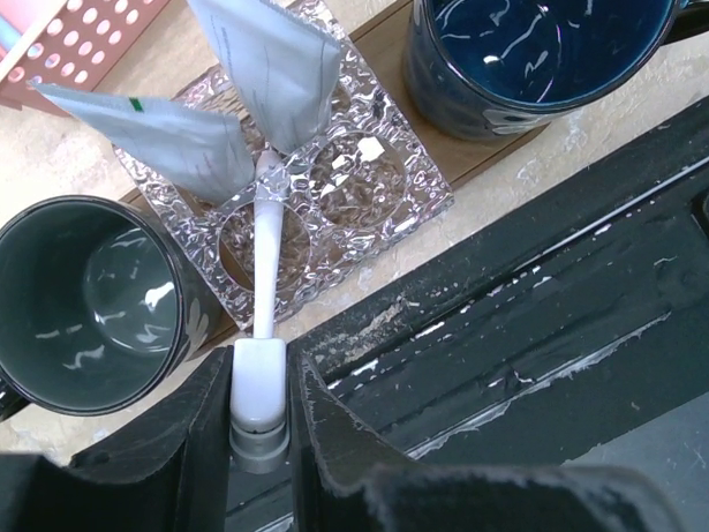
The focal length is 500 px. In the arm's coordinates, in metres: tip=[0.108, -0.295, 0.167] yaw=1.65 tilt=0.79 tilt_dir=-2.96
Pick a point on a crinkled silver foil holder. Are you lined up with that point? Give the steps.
Crinkled silver foil holder: pixel (361, 185)
Going straight down, the gripper lands at: (263, 361)
Gap right in the picture: about 0.031 m
Gap up in the picture: about 0.059 m
Picture right, in the arm's axes = (cos(yaw), sin(yaw)) = (cos(1.65), sin(1.65)) = (-0.079, 0.997)
Picture up, in the arm's axes = (-sin(yaw), cos(yaw)) = (-0.997, -0.079)
Move = gap right * picture right + gap up * picture up = 0.031 * (-0.079, 0.997) + 0.059 * (-0.997, -0.079) = (-0.061, 0.026) m
Goal = tip + move = (0.108, -0.295) + (-0.061, 0.026) = (0.047, -0.269) m
Distance to move = sqrt((-0.061)^2 + 0.026^2) = 0.066 m
Lined up (within 0.02 m)? 0.066 >= 0.02, so no
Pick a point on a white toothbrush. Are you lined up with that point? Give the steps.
White toothbrush: pixel (258, 421)
Going straight down, the gripper lands at: (263, 361)
Gap right in the picture: about 0.005 m
Gap up in the picture: about -0.006 m
Picture right, in the arm's axes = (cos(yaw), sin(yaw)) = (cos(1.65), sin(1.65)) = (-0.079, 0.997)
Picture up, in the arm's axes = (-sin(yaw), cos(yaw)) = (-0.997, -0.079)
Move = gap right * picture right + gap up * picture up = 0.005 * (-0.079, 0.997) + (-0.006) * (-0.997, -0.079) = (0.006, 0.005) m
Goal = tip + move = (0.108, -0.295) + (0.006, 0.005) = (0.114, -0.290) m
Distance to move = sqrt(0.006^2 + 0.005^2) = 0.008 m
Lined up (within 0.02 m)? 0.008 < 0.02, so yes
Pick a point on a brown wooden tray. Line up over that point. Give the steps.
Brown wooden tray: pixel (462, 158)
Going straight down, the gripper lands at: (263, 361)
Gap right in the picture: about 0.089 m
Gap up in the picture: about 0.083 m
Picture right, in the arm's axes = (cos(yaw), sin(yaw)) = (cos(1.65), sin(1.65)) = (-0.079, 0.997)
Picture up, in the arm's axes = (-sin(yaw), cos(yaw)) = (-0.997, -0.079)
Move = gap right * picture right + gap up * picture up = 0.089 * (-0.079, 0.997) + 0.083 * (-0.997, -0.079) = (-0.090, 0.082) m
Goal = tip + move = (0.108, -0.295) + (-0.090, 0.082) = (0.018, -0.213) m
Distance to move = sqrt((-0.090)^2 + 0.082^2) = 0.122 m
Lined up before moving (within 0.02 m)? 0.122 >= 0.02, so no
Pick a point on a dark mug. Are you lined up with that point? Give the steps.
Dark mug: pixel (99, 308)
Going straight down, the gripper lands at: (263, 361)
Gap right in the picture: about -0.112 m
Gap up in the picture: about 0.000 m
Picture right, in the arm's axes = (cos(yaw), sin(yaw)) = (cos(1.65), sin(1.65)) = (-0.079, 0.997)
Picture up, in the arm's axes = (-sin(yaw), cos(yaw)) = (-0.997, -0.079)
Move = gap right * picture right + gap up * picture up = -0.112 * (-0.079, 0.997) + 0.000 * (-0.997, -0.079) = (0.009, -0.112) m
Goal = tip + move = (0.108, -0.295) + (0.009, -0.112) = (0.117, -0.407) m
Distance to move = sqrt(0.009^2 + (-0.112)^2) = 0.112 m
Lined up (within 0.02 m)? 0.112 >= 0.02, so no
